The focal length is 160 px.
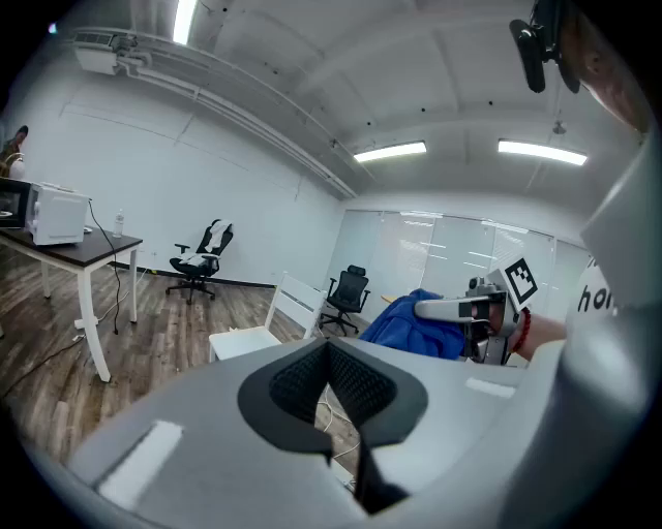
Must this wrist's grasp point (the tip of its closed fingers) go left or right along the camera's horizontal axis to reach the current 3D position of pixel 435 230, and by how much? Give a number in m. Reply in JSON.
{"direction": "right", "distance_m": 2.030}

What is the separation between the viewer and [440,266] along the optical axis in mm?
2387

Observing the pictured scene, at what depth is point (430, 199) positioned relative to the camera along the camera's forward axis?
2.657m

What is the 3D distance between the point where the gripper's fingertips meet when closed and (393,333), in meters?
0.111

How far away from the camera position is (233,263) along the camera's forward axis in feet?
8.762

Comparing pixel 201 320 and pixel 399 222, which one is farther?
pixel 399 222

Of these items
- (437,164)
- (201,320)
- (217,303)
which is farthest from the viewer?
(437,164)

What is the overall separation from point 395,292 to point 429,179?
2.488 meters

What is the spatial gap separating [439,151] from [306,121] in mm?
2622

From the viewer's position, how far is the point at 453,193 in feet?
7.719

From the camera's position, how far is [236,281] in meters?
2.756

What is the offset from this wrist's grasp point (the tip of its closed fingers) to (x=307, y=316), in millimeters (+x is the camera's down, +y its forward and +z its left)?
(268, 745, 117)

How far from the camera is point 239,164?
7.582 ft

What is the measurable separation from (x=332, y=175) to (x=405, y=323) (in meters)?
3.473

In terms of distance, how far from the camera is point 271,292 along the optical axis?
3060 mm

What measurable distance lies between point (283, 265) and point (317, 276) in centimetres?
108.8

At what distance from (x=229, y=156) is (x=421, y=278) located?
4060 mm

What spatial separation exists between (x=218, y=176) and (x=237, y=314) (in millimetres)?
2257

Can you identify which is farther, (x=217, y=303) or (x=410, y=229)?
(x=410, y=229)

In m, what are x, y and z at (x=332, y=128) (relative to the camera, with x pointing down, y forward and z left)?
(-2.822, 2.731, -0.123)

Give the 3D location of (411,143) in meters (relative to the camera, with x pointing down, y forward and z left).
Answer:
(-1.681, 1.746, -1.202)

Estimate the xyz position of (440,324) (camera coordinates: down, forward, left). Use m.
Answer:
(0.089, 0.177, -0.156)

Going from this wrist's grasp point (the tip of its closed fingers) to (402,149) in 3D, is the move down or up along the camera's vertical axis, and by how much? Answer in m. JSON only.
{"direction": "up", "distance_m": 1.718}

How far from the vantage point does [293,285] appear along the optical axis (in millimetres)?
960

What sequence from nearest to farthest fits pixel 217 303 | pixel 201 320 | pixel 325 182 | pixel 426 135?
pixel 201 320 < pixel 217 303 < pixel 426 135 < pixel 325 182

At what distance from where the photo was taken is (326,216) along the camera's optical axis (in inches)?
156.91

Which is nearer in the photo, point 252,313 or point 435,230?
point 252,313
